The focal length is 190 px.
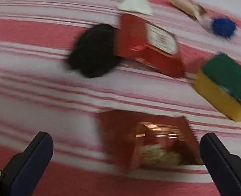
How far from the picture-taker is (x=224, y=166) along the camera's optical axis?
0.078 meters

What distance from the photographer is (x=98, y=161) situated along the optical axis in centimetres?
13.2

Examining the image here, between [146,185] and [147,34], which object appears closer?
[146,185]

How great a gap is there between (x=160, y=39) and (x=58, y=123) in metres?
0.118

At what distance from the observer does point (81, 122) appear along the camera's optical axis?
15.0 cm

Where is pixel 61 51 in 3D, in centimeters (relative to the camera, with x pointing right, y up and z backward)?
(-6.4, 5.0, -19.9)

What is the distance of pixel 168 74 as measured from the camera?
0.626ft

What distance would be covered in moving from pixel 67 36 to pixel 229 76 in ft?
0.605

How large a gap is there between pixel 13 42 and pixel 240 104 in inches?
9.91

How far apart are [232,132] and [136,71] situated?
114 mm

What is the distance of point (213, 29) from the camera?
0.262m

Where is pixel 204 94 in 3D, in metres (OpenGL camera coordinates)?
(0.082, 0.002, -0.177)

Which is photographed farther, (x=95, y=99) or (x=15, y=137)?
(x=95, y=99)

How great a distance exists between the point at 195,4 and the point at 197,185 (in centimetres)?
29.3

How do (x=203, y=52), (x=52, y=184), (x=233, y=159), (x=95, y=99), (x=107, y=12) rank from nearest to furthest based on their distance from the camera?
(x=233, y=159) < (x=52, y=184) < (x=95, y=99) < (x=203, y=52) < (x=107, y=12)

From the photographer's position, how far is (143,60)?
0.170 meters

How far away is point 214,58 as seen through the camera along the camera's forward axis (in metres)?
0.181

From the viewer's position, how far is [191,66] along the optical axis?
21.0 centimetres

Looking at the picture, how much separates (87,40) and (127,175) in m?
0.114

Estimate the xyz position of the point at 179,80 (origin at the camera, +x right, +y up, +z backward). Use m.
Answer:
(0.061, 0.018, -0.194)

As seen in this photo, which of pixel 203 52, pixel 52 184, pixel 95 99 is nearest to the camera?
pixel 52 184

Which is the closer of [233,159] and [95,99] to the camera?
[233,159]

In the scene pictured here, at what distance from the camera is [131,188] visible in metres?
0.122
